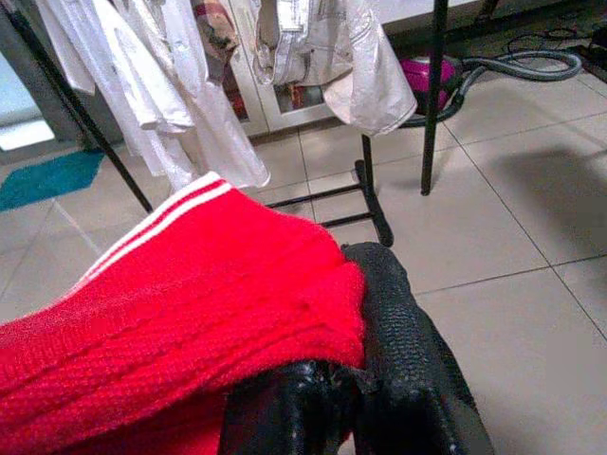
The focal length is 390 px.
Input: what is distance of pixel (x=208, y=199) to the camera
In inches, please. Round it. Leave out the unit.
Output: 4
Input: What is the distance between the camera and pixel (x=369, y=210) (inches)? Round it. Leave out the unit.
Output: 44
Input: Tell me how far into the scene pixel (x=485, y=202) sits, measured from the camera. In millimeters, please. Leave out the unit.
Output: 1064
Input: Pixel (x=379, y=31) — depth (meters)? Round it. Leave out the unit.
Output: 0.72
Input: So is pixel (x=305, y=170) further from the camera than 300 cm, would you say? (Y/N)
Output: N
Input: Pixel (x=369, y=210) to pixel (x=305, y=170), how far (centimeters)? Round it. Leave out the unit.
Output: 33
